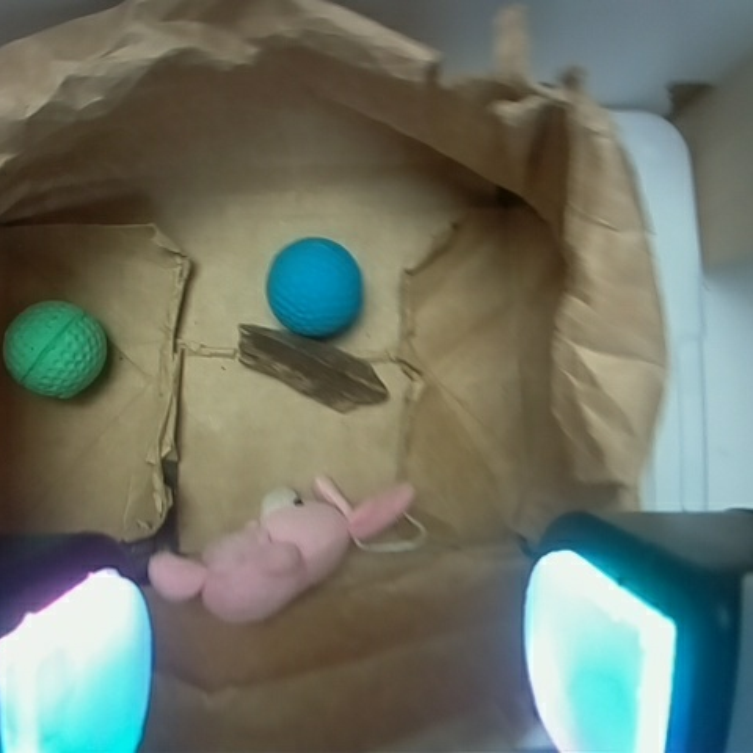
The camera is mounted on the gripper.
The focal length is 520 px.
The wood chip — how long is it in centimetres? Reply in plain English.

Around 6.9 cm long.

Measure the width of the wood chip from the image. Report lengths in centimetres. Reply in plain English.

Close to 2.4 cm.

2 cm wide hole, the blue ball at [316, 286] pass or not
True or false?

False.

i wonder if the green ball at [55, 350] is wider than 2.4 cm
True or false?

True.

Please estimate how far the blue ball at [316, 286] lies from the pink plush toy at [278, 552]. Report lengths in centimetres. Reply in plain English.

It's about 10.3 cm.

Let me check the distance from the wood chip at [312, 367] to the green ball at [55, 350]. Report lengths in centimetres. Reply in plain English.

Estimated: 10.4 cm.

